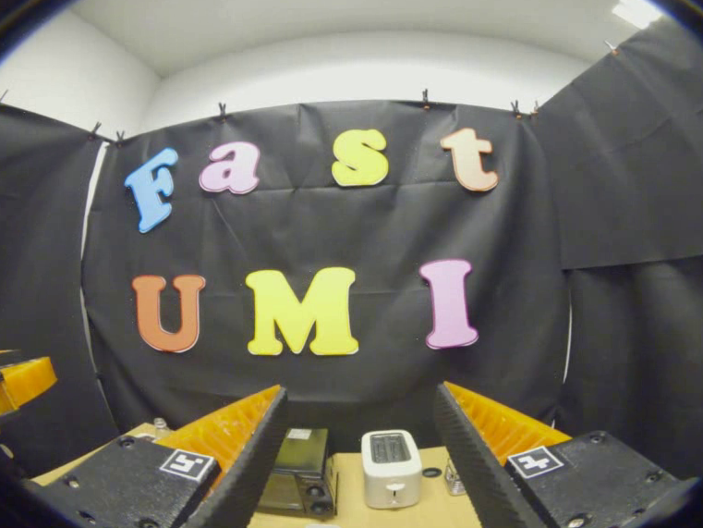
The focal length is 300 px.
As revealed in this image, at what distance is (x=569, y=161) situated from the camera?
80.1cm

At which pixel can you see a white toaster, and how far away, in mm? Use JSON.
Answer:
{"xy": [391, 469], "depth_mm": 455}

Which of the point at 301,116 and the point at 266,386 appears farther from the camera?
the point at 301,116

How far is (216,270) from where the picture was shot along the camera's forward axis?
0.920 metres

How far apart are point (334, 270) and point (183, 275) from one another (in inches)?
20.73

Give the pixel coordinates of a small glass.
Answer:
(455,480)

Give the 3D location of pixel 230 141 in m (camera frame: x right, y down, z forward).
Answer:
(-0.471, -0.550, 1.011)

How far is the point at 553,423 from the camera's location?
76.5cm

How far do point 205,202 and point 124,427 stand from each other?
1118 mm

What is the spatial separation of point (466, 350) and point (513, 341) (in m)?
0.170

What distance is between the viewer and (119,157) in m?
0.954

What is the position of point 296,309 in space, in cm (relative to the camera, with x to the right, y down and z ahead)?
(-16.8, 15.8, 89.9)

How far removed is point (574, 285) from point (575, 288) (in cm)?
1.4

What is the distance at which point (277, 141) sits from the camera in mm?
999

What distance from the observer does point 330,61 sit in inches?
46.60

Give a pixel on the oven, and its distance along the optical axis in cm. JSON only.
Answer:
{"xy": [300, 480], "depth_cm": 39.5}

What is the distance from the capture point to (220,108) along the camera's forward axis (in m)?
1.046

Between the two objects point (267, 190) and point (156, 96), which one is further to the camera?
point (156, 96)

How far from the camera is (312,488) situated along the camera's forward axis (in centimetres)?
38.9

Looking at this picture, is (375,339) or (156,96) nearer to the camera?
(375,339)
